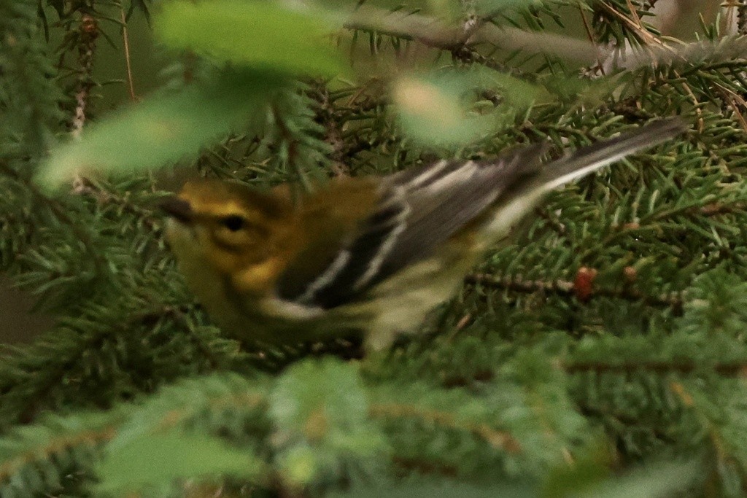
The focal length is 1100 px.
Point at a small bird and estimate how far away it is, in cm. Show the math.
Pixel: (363, 242)
Edge pixels: (187, 283), (680, 130)
Span in the image = √((680 − 187)² + (283 − 130)²) = 516 px
True span ≈ 11.4 cm
Distance from the camera = focal length × true span / span in the image = 1100 × 11.4 / 516 = 24.3 cm
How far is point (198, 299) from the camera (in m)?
0.223
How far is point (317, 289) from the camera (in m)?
0.238
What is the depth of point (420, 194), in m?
0.261
